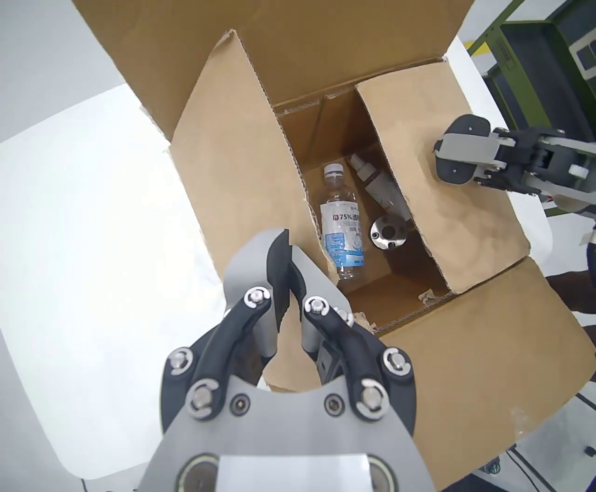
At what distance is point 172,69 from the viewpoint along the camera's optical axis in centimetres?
14.6

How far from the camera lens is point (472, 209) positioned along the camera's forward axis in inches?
8.33

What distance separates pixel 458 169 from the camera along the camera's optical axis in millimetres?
197

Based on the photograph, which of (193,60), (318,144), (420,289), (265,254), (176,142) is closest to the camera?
(265,254)

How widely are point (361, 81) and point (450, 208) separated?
0.513ft

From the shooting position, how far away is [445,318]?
0.200 metres

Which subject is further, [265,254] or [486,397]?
[486,397]

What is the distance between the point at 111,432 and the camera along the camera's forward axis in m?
0.320

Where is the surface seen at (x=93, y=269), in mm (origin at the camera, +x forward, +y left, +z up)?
(335, 308, -32)

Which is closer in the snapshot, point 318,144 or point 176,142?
point 176,142

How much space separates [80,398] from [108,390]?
0.049 metres

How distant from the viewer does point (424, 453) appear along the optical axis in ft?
0.510

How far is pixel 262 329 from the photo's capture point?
0.286 feet

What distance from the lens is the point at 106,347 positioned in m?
0.331

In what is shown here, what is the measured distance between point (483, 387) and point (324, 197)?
0.891 ft

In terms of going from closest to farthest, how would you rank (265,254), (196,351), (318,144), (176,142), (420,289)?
(196,351)
(265,254)
(176,142)
(420,289)
(318,144)

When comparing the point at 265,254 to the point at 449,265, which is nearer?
the point at 265,254

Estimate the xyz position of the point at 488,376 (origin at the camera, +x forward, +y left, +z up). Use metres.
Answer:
(0.174, -0.168, -0.108)

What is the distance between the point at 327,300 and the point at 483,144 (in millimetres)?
192

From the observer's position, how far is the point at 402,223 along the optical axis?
342 millimetres

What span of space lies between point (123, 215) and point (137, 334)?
18.9 cm

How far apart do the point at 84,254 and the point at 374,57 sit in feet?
1.526

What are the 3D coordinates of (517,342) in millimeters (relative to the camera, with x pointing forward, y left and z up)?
(184, -205, -84)
